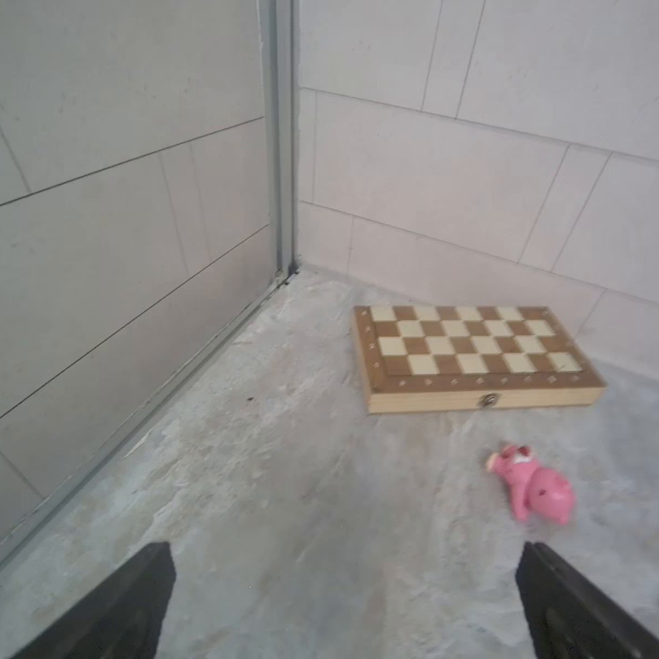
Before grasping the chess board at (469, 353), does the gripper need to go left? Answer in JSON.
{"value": false}
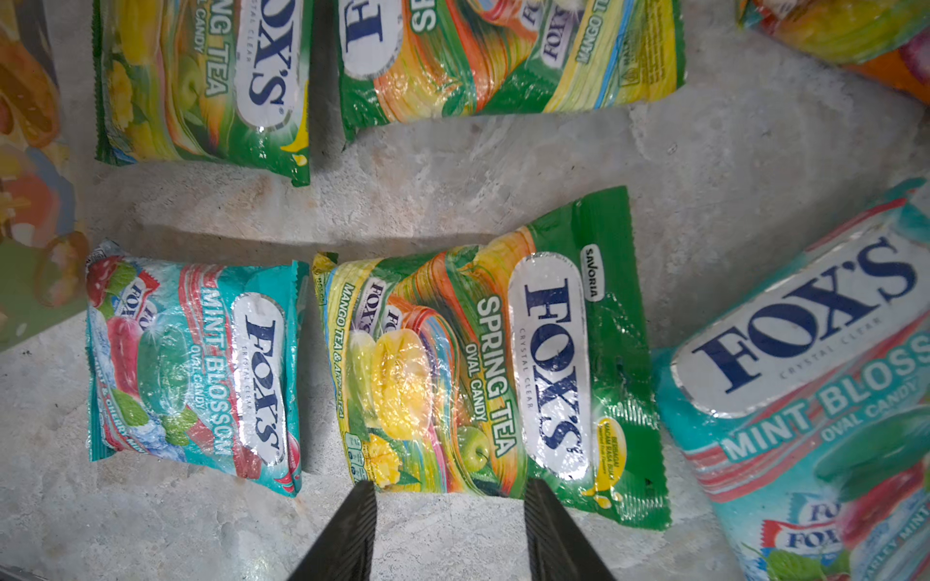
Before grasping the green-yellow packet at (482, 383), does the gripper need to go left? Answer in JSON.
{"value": false}
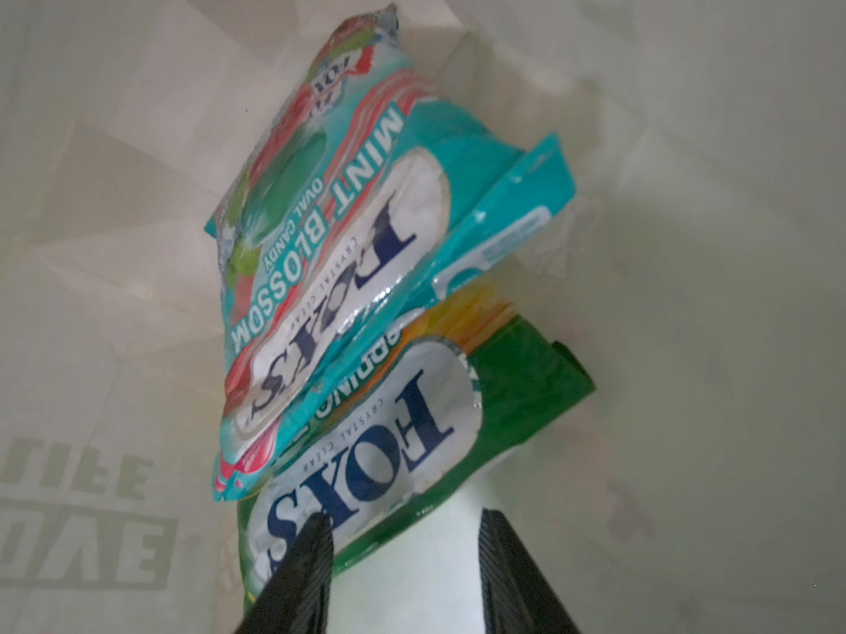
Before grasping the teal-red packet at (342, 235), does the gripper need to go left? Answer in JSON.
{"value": true}
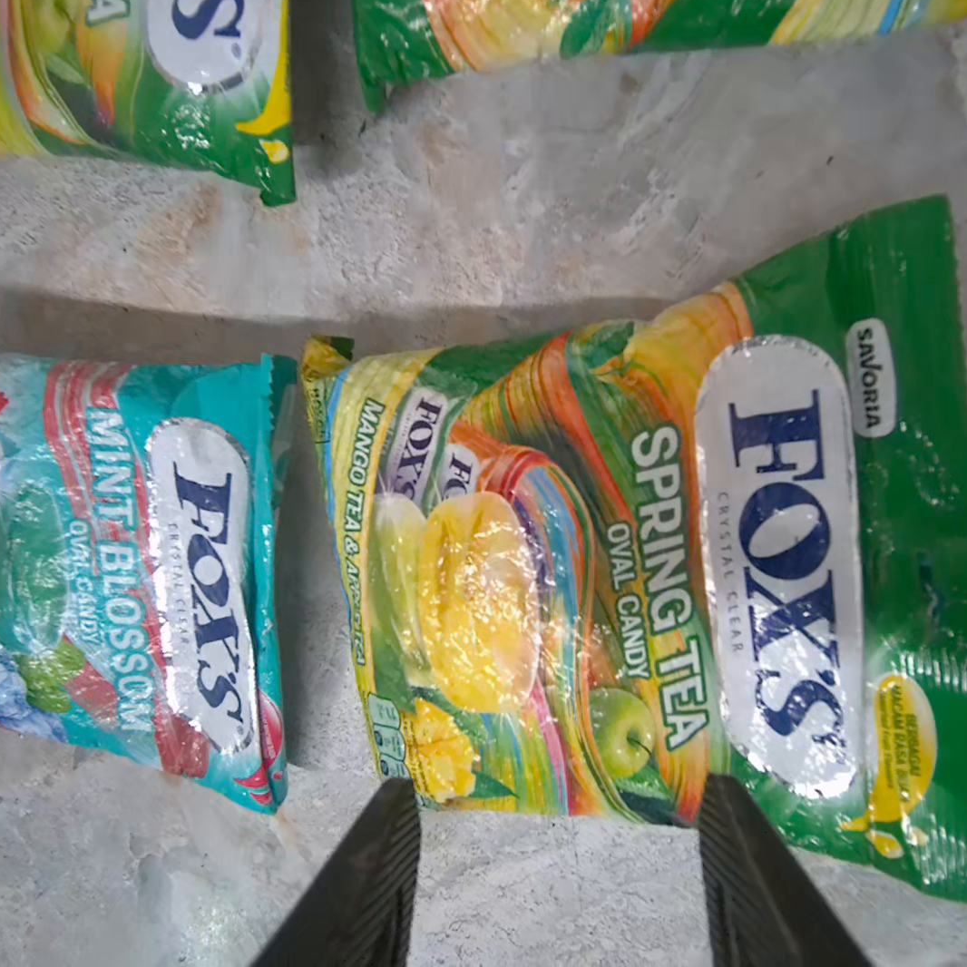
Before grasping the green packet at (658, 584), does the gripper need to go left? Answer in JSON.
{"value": false}
